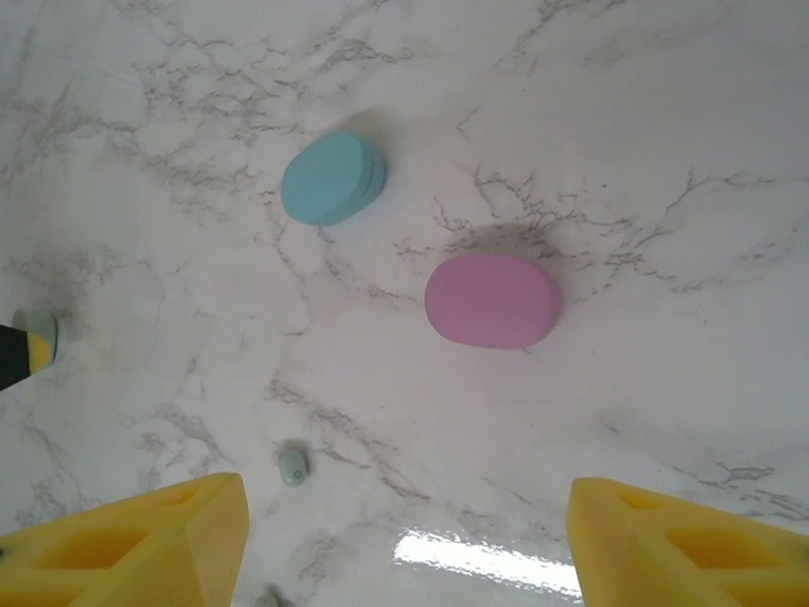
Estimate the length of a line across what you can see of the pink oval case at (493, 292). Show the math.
Actual size ≈ 3.9 cm
Opposite edges: (489, 346), (496, 255)
Apparent size = √((496 - 489)² + (346 - 255)²) = 91 px
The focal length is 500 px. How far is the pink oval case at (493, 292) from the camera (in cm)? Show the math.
Distance = focal length · actual size / apparent size = 500 · 3.9 / 91 = 21.4 cm
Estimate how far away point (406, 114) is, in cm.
26.4
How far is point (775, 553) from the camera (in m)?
0.063
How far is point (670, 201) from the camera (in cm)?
20.0
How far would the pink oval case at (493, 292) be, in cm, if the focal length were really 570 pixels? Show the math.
Distance = focal length · actual size / apparent size = 570 · 3.9 / 91 = 24.4 cm
